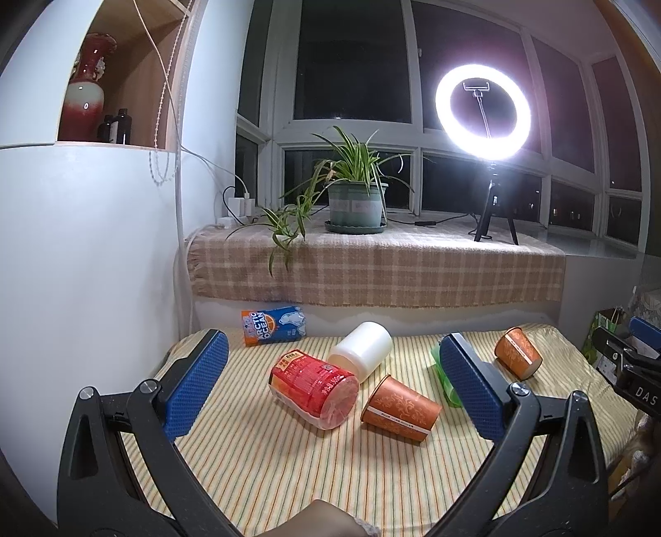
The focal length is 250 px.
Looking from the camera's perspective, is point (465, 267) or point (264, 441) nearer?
point (264, 441)

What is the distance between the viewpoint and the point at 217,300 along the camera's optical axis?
515mm

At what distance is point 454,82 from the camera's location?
1.533 feet

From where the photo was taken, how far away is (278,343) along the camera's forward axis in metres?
0.47

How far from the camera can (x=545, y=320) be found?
0.50 metres

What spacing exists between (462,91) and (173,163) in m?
0.70

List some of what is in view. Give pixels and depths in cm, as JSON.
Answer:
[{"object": "red bottle", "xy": [314, 390], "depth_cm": 25.7}, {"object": "striped tablecloth", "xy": [289, 463], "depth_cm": 21.7}, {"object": "white cylinder", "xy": [364, 350], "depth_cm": 35.1}, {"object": "Arctic Ocean can", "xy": [274, 325], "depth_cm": 45.1}, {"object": "potted plant", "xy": [356, 203], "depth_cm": 54.3}]

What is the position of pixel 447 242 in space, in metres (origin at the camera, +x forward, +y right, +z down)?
(0.496, 0.241, -0.039)

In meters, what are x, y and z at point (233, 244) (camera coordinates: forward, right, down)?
(0.482, -0.198, -0.034)

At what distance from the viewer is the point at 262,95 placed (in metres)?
1.00

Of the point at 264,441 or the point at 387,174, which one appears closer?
the point at 264,441

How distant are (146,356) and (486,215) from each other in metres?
0.77

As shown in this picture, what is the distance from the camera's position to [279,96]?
40.74 inches

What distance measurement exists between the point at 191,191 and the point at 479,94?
737 mm

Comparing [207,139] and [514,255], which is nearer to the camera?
[514,255]

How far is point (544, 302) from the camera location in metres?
0.49

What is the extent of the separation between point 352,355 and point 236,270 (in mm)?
293

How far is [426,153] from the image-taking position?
110.6 centimetres
